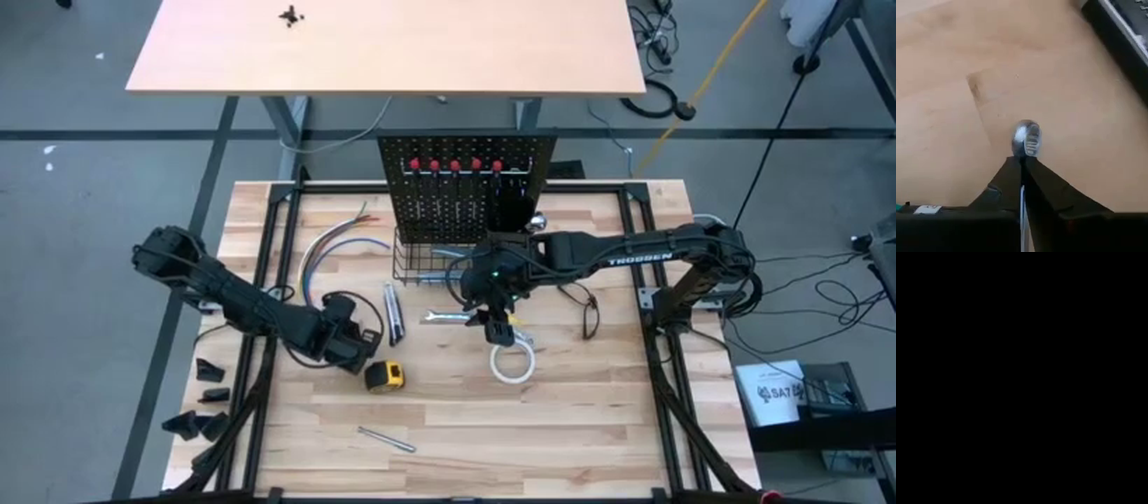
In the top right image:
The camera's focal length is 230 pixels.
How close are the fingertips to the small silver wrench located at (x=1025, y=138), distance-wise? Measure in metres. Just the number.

0.015

